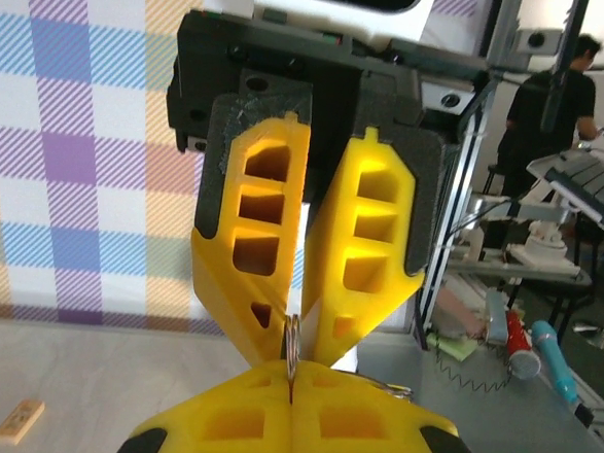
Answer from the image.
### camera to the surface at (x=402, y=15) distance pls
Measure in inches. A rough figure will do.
Approximately 5 in.

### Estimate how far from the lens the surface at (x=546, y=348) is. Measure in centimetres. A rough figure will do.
It's roughly 83 cm from the lens.

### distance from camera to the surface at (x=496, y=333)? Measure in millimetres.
Somewhere near 852 mm.

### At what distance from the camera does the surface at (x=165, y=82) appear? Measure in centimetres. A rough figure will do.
It's 67 cm away.

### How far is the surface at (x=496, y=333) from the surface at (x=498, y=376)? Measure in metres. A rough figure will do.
approx 0.12 m

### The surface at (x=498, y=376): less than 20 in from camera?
No

